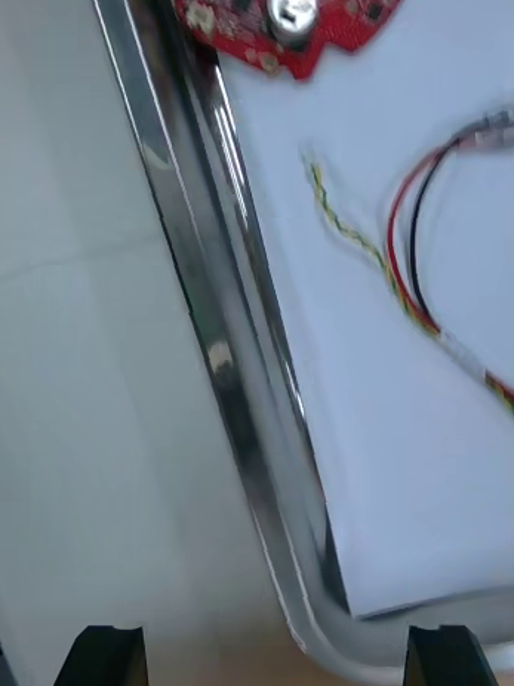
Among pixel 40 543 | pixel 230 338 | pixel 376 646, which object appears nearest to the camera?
pixel 230 338

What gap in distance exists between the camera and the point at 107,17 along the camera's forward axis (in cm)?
18.5

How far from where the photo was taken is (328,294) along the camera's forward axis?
0.220 m

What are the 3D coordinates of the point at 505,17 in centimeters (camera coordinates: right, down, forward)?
(8.4, -11.0, 19.5)

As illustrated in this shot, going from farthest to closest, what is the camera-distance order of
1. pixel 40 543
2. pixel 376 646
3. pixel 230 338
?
1. pixel 40 543
2. pixel 376 646
3. pixel 230 338

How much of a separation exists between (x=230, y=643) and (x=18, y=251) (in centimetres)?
19.1

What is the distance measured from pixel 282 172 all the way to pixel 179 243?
0.163 feet

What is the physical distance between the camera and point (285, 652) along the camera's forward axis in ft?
0.834

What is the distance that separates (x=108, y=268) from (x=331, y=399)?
101 millimetres

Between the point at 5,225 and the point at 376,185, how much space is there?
14.5 cm

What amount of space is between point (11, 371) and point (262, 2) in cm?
17.1

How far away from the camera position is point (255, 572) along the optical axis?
0.249 metres

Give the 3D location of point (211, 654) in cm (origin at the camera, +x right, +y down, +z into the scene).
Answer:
(-2.1, 14.0, 25.9)

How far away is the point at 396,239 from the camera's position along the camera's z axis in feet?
0.699

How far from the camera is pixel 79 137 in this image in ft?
0.738

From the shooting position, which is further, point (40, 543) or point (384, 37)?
point (40, 543)

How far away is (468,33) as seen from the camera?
0.649ft

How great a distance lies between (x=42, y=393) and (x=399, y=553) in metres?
0.162

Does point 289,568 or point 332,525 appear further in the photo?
point 332,525

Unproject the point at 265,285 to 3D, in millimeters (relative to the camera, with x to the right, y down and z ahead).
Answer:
(3, -22, 222)

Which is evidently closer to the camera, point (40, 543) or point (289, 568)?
point (289, 568)

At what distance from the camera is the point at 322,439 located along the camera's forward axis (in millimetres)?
231

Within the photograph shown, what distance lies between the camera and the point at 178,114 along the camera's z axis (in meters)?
0.198
